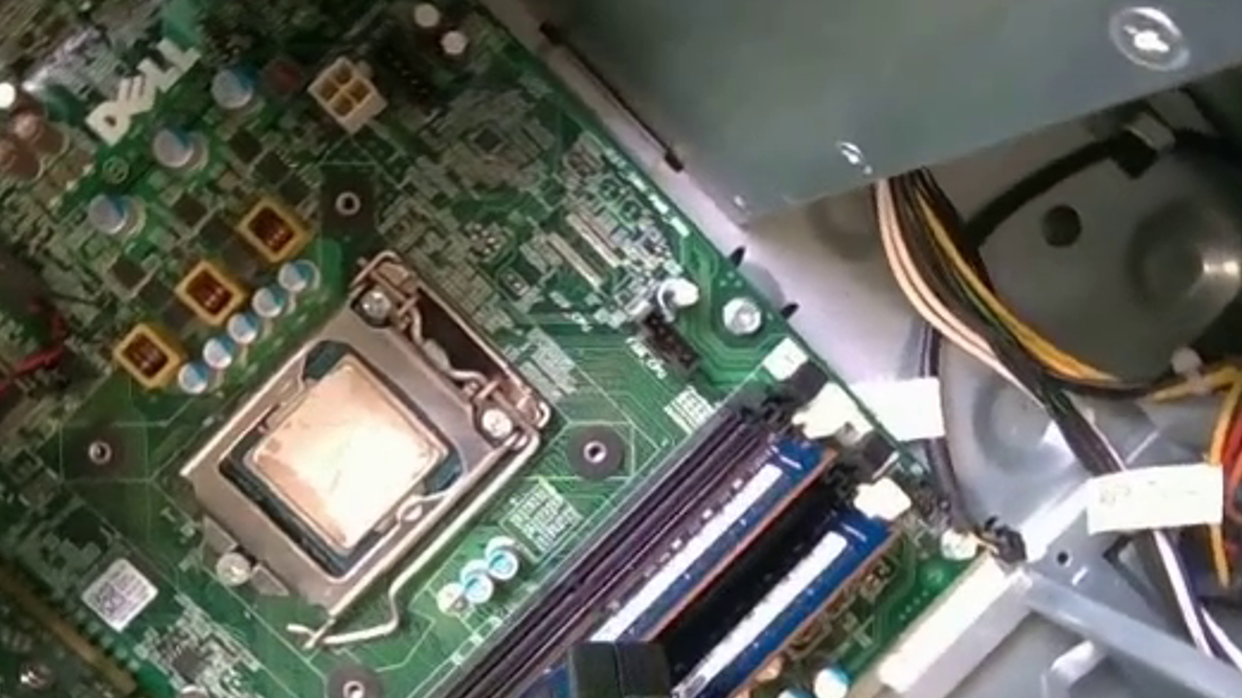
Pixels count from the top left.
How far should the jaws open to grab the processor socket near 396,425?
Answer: I'd estimate 6.7 centimeters.
